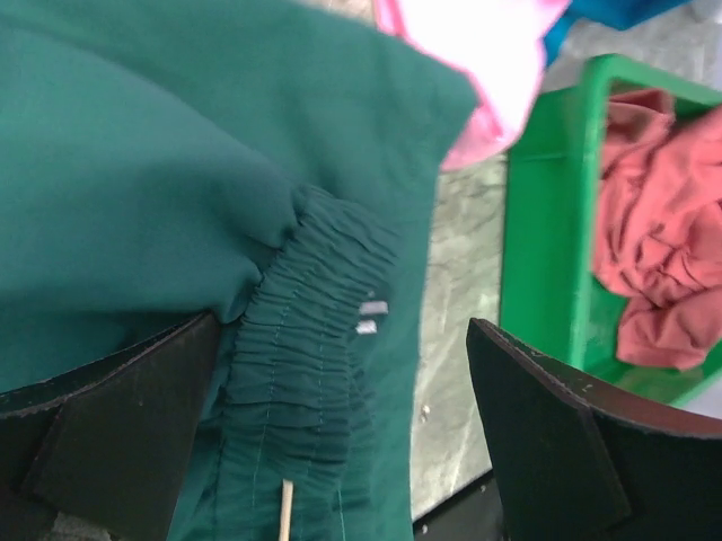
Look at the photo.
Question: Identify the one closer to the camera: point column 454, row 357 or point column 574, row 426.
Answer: point column 574, row 426

